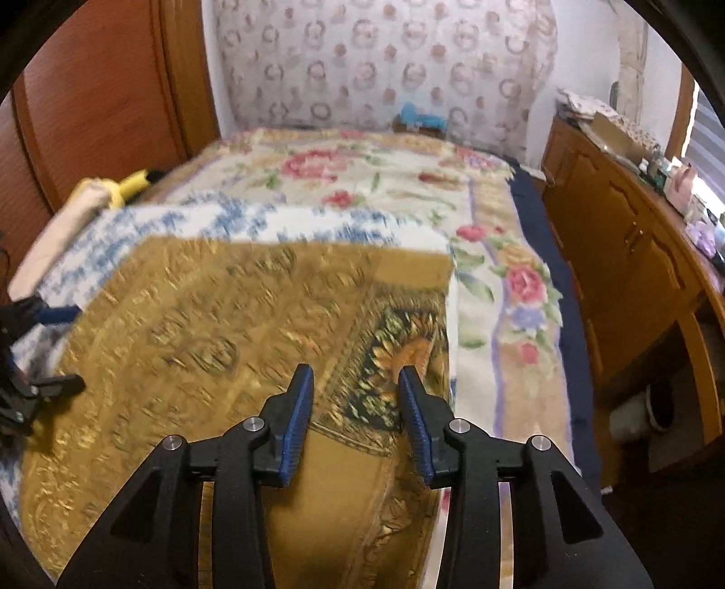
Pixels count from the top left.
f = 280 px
Checking: how far is the spot at x=183, y=170 from my camera right now, in cm?
Answer:
Estimated at 88.3 cm.
What's the front-to-back distance from the spot at x=322, y=518 to the spot at x=432, y=339, relative to the camera, in cm?
Answer:
5.5 cm farther.
How much distance separates the camera from the spot at x=410, y=183, in cm?
Answer:
About 83.1 cm.
Give the depth of the spot at x=416, y=258 relative to the camera. Use cm.
Answer:
16.2 cm or so.
camera to the spot at x=244, y=175 distance pls
Use cm.
Answer:
Its depth is about 91.0 cm.
What's the distance to the spot at x=134, y=200 from the camera position, in cm?
Answer:
71.3 cm or so.
